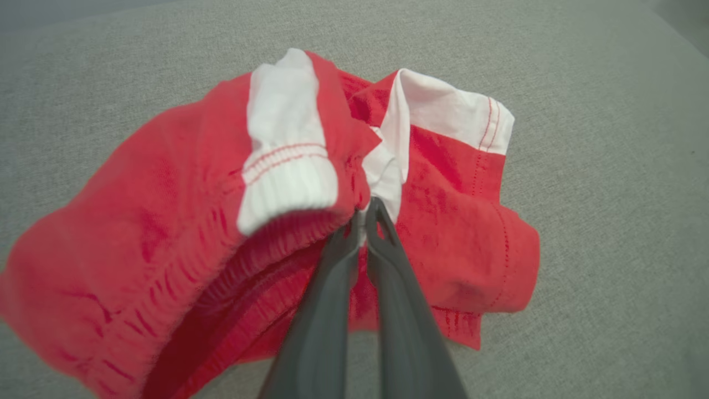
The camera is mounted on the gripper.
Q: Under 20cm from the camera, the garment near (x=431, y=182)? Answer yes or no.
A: yes
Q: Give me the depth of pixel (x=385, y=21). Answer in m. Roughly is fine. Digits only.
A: 0.25
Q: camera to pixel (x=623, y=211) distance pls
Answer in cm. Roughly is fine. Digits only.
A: 19
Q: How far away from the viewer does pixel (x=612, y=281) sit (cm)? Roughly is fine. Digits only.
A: 17
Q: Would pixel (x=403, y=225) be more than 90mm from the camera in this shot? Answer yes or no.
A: yes
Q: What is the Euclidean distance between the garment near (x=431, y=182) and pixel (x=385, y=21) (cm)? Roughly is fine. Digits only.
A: 18
